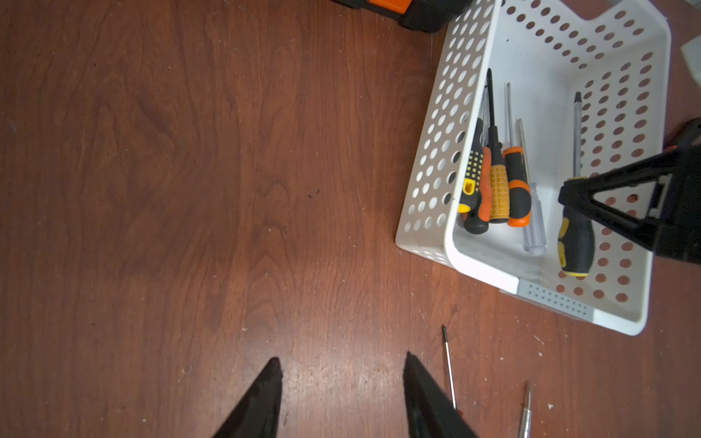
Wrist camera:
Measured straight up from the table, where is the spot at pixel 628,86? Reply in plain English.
The spot at pixel 628,86 is 5.6 centimetres above the table.
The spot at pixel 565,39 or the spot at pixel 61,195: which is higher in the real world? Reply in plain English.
Of the spot at pixel 565,39 and the spot at pixel 61,195, the spot at pixel 565,39 is higher.
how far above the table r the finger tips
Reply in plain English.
The tool tip's height over the table is 11.6 centimetres.
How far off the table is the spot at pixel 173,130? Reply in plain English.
Measured up from the table, the spot at pixel 173,130 is at 0.0 centimetres.
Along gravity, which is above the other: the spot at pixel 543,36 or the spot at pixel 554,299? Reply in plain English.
The one that's higher is the spot at pixel 554,299.
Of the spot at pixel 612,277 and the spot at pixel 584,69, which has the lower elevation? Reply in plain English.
Of the spot at pixel 612,277 and the spot at pixel 584,69, the spot at pixel 584,69 is lower.
